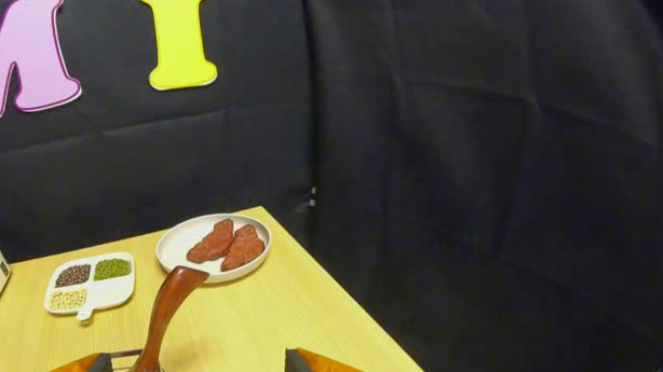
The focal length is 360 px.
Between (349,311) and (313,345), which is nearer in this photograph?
(313,345)

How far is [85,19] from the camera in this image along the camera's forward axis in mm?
508

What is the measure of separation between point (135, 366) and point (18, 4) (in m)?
0.789

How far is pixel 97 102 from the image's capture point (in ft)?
1.894

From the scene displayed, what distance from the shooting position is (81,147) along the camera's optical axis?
580 millimetres

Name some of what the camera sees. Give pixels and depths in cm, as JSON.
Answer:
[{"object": "brown wooden spoon", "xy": [147, 361], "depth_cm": 22.5}, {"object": "light wooden tabletop", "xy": [300, 316], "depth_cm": 41.9}]

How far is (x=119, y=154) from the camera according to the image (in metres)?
0.637

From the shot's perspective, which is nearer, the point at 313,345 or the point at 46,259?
the point at 313,345

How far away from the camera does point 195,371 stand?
31.6cm

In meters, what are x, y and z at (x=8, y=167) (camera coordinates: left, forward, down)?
(0.651, 0.481, -0.058)

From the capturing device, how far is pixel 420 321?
812mm

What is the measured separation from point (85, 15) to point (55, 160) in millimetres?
373

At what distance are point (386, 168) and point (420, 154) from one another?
0.104m

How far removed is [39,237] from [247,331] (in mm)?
575

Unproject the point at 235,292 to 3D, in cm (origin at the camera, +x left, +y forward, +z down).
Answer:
(12.8, 45.8, 17.3)

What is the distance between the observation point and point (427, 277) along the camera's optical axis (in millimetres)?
781

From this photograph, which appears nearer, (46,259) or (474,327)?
(46,259)

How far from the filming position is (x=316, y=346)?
371 mm
